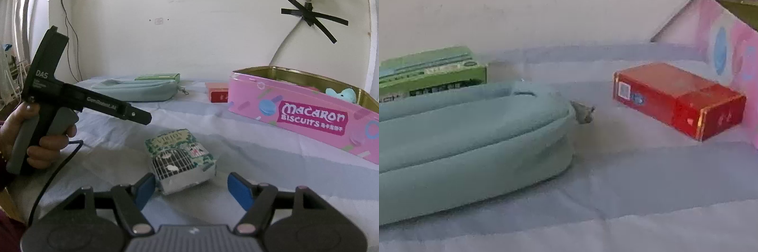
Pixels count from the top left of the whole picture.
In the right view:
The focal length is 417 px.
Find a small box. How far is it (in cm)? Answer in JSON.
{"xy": [678, 101], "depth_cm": 27.6}
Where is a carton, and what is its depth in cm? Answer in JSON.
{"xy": [410, 78], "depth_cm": 27.5}
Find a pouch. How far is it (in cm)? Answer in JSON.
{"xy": [390, 164], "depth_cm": 16.9}
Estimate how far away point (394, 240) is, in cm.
17.5
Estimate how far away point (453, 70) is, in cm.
29.2
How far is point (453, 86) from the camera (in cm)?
29.6
